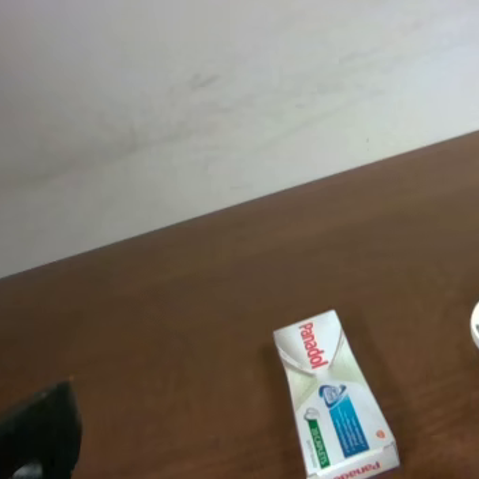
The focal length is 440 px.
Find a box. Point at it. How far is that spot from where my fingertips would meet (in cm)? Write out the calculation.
Where the fingertips would meet: pixel (292, 402), depth: about 9.5 cm
Box: pixel (344, 434), depth: about 24.9 cm
Forward = object depth - fingertip depth = 24.9 - 9.5 = 15.4 cm
Right of the fingertips: about 2.8 cm
Down from the fingertips: about 7.3 cm
Straight-line distance = sqrt(forward^2 + right^2 + down^2) = sqrt(15.4^2 + 2.8^2 + 7.3^2) = 17.3 cm
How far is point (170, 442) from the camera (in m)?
0.31
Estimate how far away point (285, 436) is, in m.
0.29
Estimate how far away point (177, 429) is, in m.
0.32
